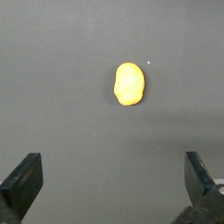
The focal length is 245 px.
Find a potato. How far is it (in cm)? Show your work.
Pixel: (128, 84)
Edge pixels: (126, 105), (132, 63)
Span in the image = √((132 - 126)² + (105 - 63)²) = 42 px
Real span ≈ 9.4 cm
Depth = focal length × real span / span in the image = 245 × 9.4 / 42 = 54.8 cm
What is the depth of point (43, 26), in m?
0.57
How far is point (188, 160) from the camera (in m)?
0.14
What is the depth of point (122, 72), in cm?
52.7
